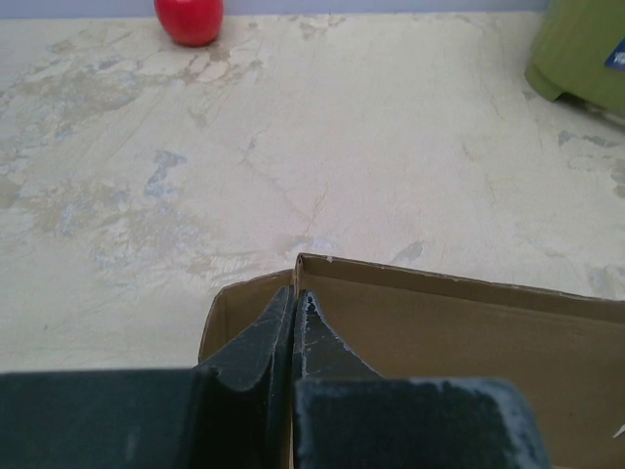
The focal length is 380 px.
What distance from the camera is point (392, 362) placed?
0.20 meters

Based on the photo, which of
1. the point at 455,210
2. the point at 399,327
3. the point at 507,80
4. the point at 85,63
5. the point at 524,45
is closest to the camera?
the point at 399,327

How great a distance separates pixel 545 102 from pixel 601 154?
89 mm

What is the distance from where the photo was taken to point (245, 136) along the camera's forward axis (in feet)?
1.27

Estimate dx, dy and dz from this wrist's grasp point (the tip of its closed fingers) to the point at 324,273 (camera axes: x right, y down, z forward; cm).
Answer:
(1.1, -1.0, 0.7)

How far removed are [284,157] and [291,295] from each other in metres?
0.26

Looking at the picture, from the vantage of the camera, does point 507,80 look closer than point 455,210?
No

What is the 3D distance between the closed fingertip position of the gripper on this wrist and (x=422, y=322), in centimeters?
6.9

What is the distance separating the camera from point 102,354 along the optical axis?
0.27m

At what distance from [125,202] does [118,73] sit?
183 mm

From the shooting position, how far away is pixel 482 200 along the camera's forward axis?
0.36 m

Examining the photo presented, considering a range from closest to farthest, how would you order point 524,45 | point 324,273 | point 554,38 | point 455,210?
1. point 324,273
2. point 455,210
3. point 554,38
4. point 524,45

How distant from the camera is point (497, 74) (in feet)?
1.53

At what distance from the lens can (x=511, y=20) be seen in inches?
20.96

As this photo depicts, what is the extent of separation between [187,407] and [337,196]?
329 millimetres

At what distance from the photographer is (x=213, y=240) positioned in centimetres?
32.4

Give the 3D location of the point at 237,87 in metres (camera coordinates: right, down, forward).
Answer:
(-0.090, -0.167, 0.423)

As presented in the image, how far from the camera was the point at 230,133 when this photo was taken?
0.39 m

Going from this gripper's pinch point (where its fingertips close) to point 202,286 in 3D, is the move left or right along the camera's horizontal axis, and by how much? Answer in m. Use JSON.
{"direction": "left", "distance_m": 0.084}

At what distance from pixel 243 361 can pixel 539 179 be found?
1.296 ft

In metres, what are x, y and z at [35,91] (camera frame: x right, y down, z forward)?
(-0.302, -0.156, 0.401)

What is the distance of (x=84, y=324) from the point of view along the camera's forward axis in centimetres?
28.1

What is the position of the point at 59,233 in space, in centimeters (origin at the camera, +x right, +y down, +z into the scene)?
(-21.9, -0.4, 31.8)

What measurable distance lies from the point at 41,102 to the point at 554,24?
54.7cm

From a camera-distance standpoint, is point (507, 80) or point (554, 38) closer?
point (554, 38)

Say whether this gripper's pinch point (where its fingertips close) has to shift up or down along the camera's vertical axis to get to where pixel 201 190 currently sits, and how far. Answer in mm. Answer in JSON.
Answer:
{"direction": "up", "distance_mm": 68}

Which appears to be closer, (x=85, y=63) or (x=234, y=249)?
(x=234, y=249)
